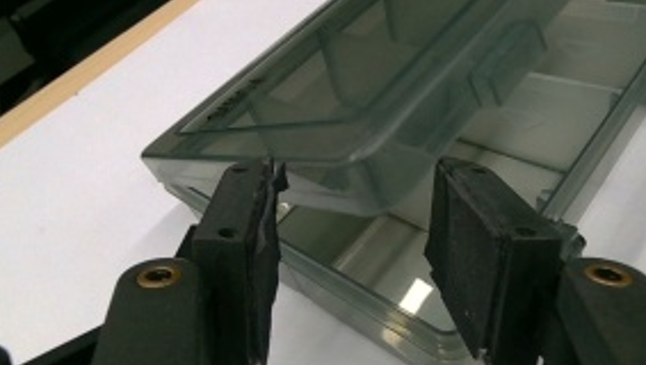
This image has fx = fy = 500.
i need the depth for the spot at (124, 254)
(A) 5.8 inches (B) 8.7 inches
(B) 8.7 inches
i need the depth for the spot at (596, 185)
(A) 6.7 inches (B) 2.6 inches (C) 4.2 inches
(A) 6.7 inches
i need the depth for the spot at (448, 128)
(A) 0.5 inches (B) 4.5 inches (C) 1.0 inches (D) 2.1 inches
(B) 4.5 inches
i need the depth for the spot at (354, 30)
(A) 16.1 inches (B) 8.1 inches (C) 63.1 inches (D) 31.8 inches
(B) 8.1 inches
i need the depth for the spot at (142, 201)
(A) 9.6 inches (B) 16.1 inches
(A) 9.6 inches
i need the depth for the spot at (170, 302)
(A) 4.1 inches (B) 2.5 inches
(B) 2.5 inches
